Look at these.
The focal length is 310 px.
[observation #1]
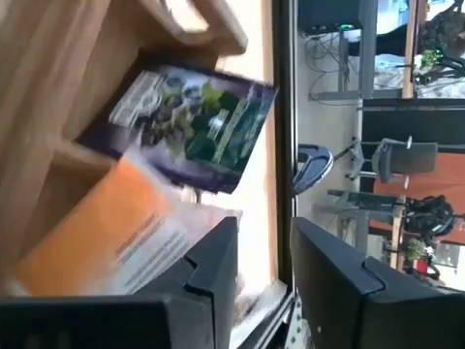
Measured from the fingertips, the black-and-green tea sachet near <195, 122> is 2.4 inches away.
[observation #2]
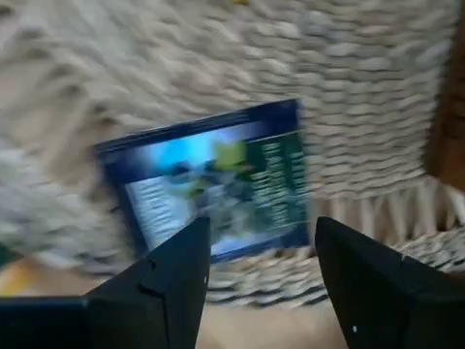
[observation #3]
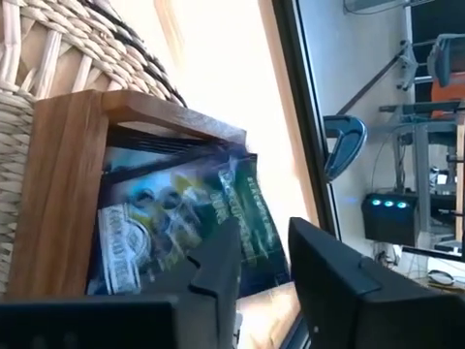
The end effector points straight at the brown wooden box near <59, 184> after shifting 3.0 inches to the left and 0.5 inches up.
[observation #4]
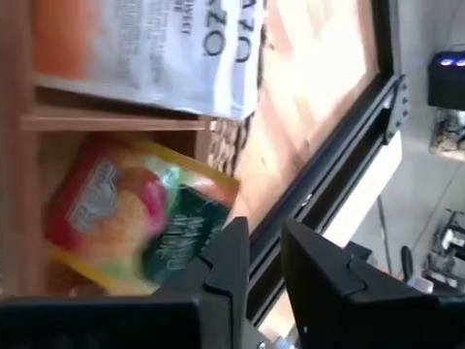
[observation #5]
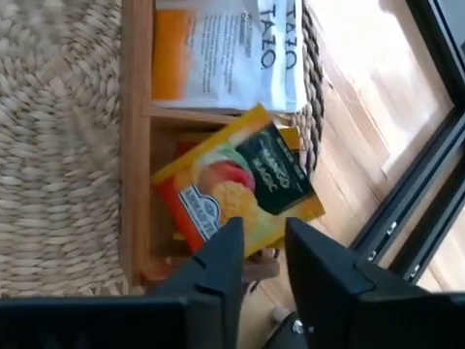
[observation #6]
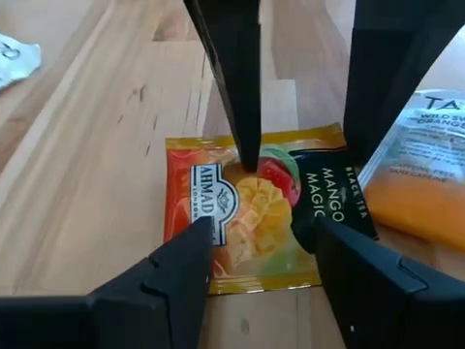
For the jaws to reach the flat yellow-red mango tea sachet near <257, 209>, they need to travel 0.2 inches to the left, 0.4 inches up and 0.2 inches back.
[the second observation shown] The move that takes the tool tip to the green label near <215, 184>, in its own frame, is 0.8 inches to the left, 0.3 inches up and 0.8 inches forward.
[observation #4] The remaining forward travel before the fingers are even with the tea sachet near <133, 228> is 0.8 inches.
